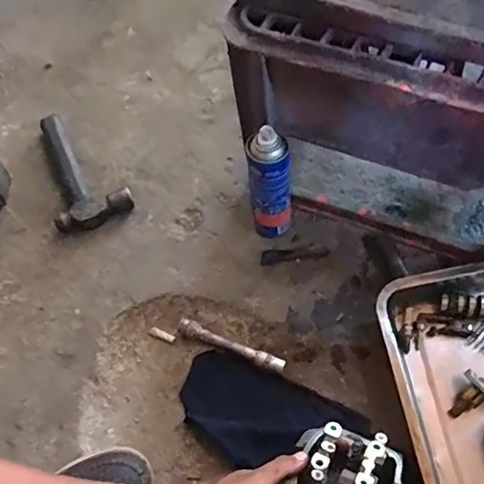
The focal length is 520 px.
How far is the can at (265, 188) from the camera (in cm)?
67.2
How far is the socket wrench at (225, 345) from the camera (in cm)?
67.8
